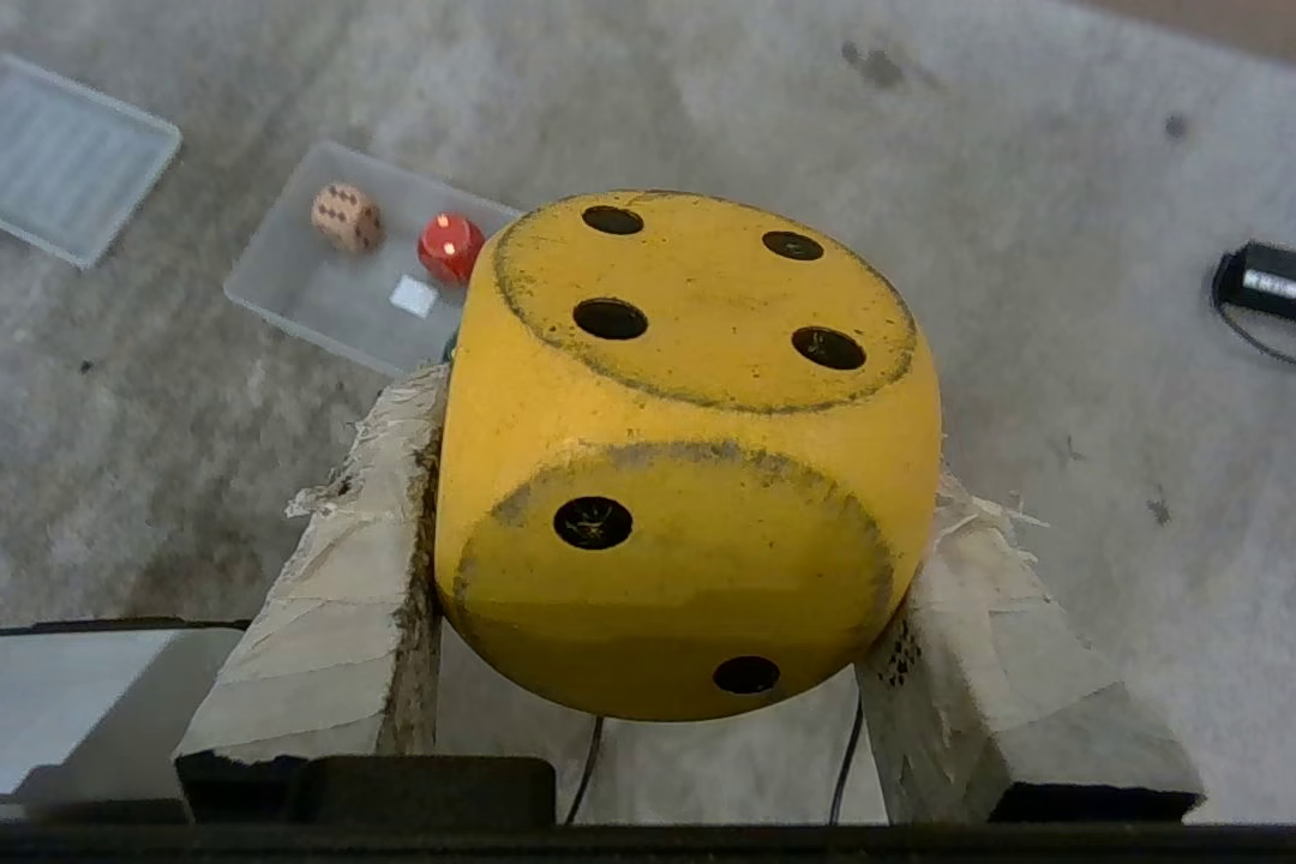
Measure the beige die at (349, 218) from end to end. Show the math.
True size ≈ 7.2 cm
Opposite edges: (319, 192), (377, 242)
Size in the image = √((377 - 319)² + (242 - 192)²) = 77 px
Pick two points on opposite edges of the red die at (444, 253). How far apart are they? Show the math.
True size ≈ 6.2 cm
Opposite edges: (435, 277), (460, 216)
Size in the image = √((460 - 435)² + (277 - 216)²) = 66 px
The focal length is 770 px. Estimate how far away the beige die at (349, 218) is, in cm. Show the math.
Depth = focal length · true size / size in the image = 770 · 7.2 / 77 = 72.0 cm
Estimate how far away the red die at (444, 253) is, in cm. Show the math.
Depth = focal length · true size / size in the image = 770 · 6.2 / 66 = 72.3 cm
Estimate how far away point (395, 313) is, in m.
0.764
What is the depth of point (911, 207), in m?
0.750
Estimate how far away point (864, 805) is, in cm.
60.4
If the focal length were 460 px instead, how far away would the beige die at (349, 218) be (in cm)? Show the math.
Depth = focal length · true size / size in the image = 460 · 7.2 / 77 = 43.0 cm
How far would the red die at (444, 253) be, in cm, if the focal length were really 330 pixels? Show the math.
Depth = focal length · true size / size in the image = 330 · 6.2 / 66 = 31.0 cm
